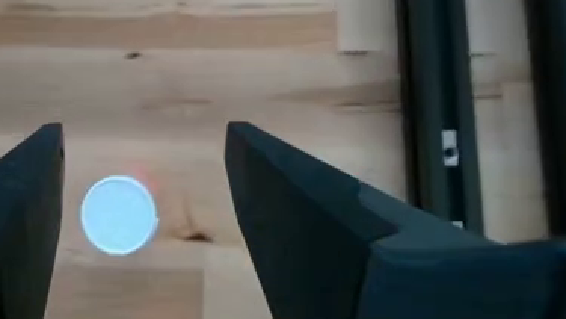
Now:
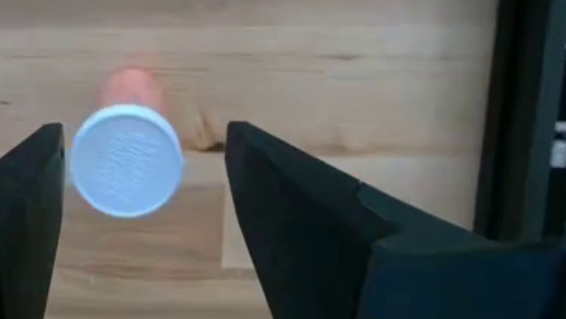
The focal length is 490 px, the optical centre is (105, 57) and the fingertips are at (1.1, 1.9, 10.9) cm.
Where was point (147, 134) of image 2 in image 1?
[135, 194]
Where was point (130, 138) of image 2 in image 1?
[122, 197]
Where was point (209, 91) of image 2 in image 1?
[187, 190]
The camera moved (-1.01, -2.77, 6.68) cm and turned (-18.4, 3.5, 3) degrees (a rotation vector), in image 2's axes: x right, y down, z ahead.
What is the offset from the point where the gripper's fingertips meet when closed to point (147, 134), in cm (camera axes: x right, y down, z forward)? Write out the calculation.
Same point in image 1: (135, 194)
Lens distortion: small
Without the rotation = (135, 194) rotated by (18.4, -3.5, -3) degrees = (107, 32)
Parallax in y = 32 - 134 = -102 px
Pixels from centre = 32 - 57 = -25 px
Depth = (focal length * move down - pixels from centre * move ahead) / parallax = (490 * (-2.77) - (-25) * 6.68) / (-102) = (-1357.3 - (-167)) / (-102) = -1190.3 / (-102) = 11.7 cm
Right of the camera = (x - centre x) * depth / focal length = (147 - 105) * 11.7 / 490 = 1.0 cm
Down from the camera = (y - centre y) * depth / focal length = (134 - 57) * 11.7 / 490 = 1.8 cm
Offset = (right, down, depth) - fingertips = (1.0, 1.8, 11.7) - (1.1, 1.9, 10.9) = (-0.1, -0.1, 0.8) cm
Between the fingers? maybe
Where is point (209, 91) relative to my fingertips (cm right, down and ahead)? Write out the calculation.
Same point in image 1: (187, 190)
Lens distortion: small
Without the rotation = (187, 190) rotated by (18.4, -3.5, -3) degrees = (157, 26)
Parallax in y = 26 - 91 = -65 px
Pixels from centre = 26 - 57 = -31 px
Depth = (focal length * move down - pixels from centre * move ahead) / parallax = (490 * (-2.77) - (-31) * 6.68) / (-65) = (-1357.3 - (-207.08)) / (-65) = -1150.22 / (-65) = 17.7 cm
Right of the camera = (x - centre x) * depth / focal length = (209 - 105) * 17.7 / 490 = 3.8 cm
Down from the camera = (y - centre y) * depth / focal length = (91 - 57) * 17.7 / 490 = 1.2 cm
Offset = (right, down, depth) - fingertips = (3.8, 1.2, 17.7) - (1.1, 1.9, 10.9) = (2.7, -0.7, 6.8) cm
Between the fingers? no
